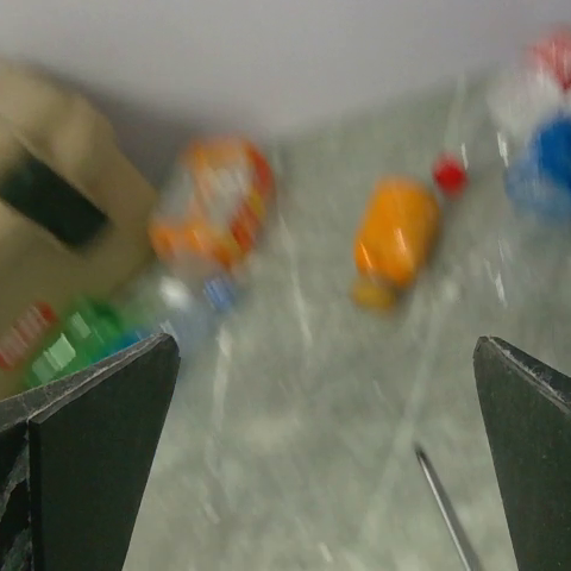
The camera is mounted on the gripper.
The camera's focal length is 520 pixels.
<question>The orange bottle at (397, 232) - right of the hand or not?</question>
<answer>yes</answer>
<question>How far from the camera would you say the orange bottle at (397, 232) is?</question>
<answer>I'd say 46.4 cm.</answer>
